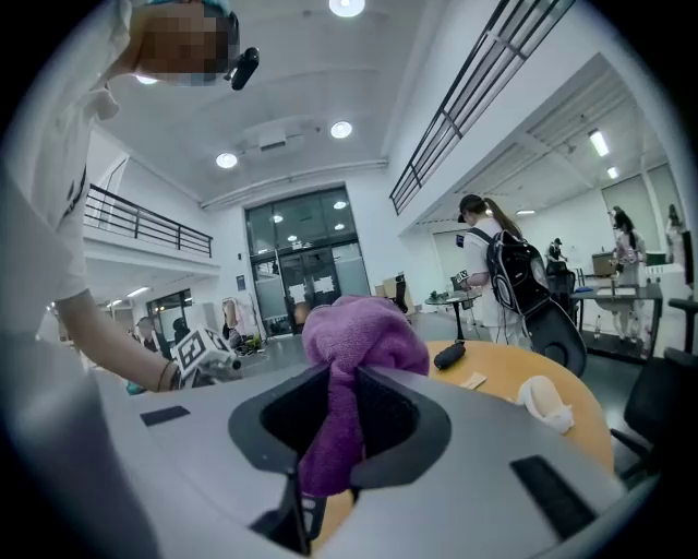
Q1. How far away from the viewer does the point at (281, 201) sit, in metres?
A1. Approximately 4.83 metres.

Q2. What depth does the camera see the point at (352, 219) at, in metres?
A2. Approximately 4.87 metres.

Q3. What's the depth of the point at (268, 186) in this frame, in metres?
A3. 4.35 metres.

Q4. If I'm looking through this camera, how far away is the point at (260, 247), in metres?
A4. 4.74 metres or so.

Q5. Verify: the point at (344, 128) has smaller depth from the camera than the point at (221, 254). True or false?
A5. True.

